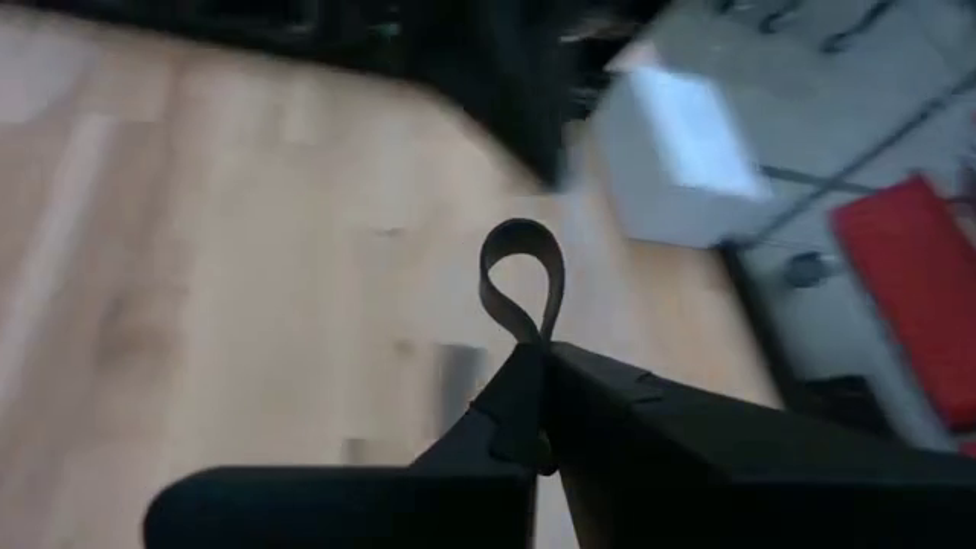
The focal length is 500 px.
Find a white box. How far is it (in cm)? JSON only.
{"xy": [690, 191], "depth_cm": 41.3}
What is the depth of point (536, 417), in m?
0.07
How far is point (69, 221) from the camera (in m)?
0.30
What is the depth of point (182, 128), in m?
0.36
